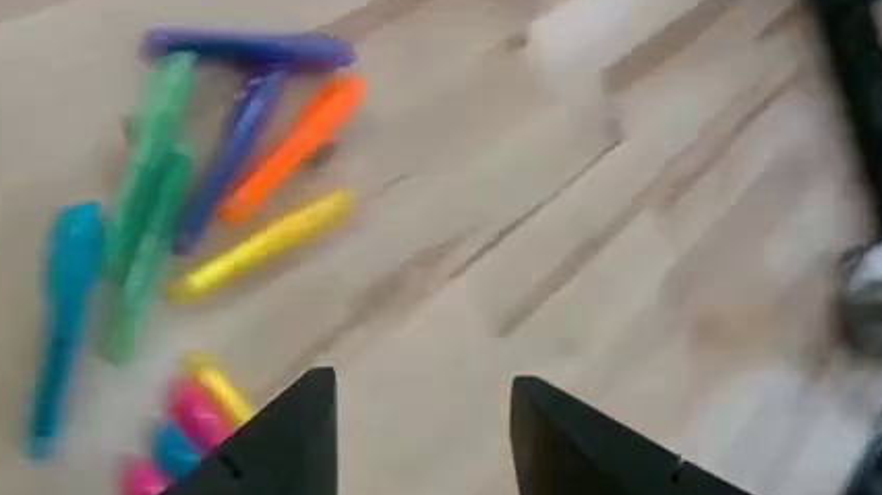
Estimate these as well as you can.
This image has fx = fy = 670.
Would pulling the blue marker at column 79, row 226 toward the orange marker at column 336, row 100 mean dragging it to the right in the image?
yes
A guess about which side of the orange marker at column 336, row 100 the blue marker at column 79, row 226 is on turned out incorrect. Which side was guessed, left or right?
right
If the image is revealed gradually from the bottom up, which of the purple marker at column 290, row 50 or the blue marker at column 79, row 226 appears first?
the blue marker
